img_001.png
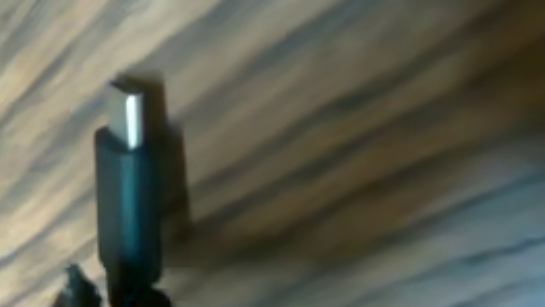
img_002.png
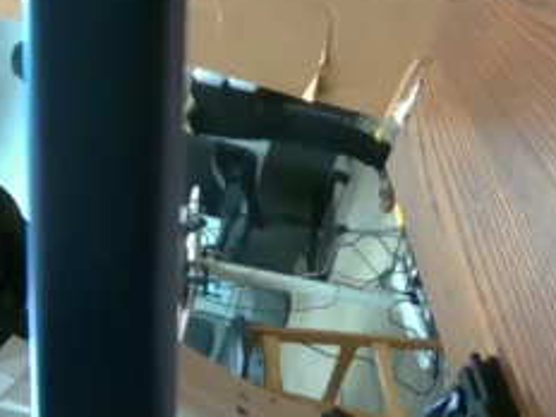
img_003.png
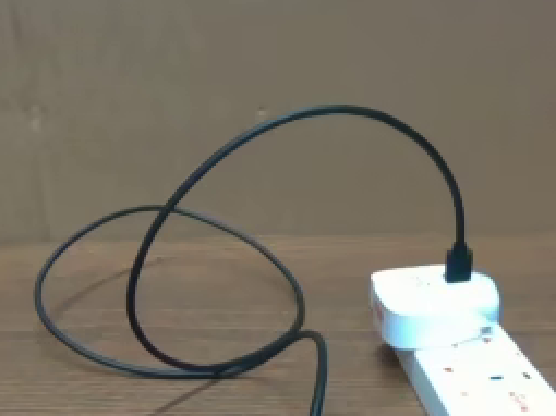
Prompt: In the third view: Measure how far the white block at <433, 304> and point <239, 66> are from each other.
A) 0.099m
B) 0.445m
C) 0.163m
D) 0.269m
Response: D

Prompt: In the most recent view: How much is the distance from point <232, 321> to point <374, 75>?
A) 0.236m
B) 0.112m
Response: A

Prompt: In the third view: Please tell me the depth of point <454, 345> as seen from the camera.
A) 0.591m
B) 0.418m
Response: B

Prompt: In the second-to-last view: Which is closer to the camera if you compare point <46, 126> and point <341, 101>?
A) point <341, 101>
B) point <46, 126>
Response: B

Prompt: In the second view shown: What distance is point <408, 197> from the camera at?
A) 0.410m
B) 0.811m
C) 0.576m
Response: B

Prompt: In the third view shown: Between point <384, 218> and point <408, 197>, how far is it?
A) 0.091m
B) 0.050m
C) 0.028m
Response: C

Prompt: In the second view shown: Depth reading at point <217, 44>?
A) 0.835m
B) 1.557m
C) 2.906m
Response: A

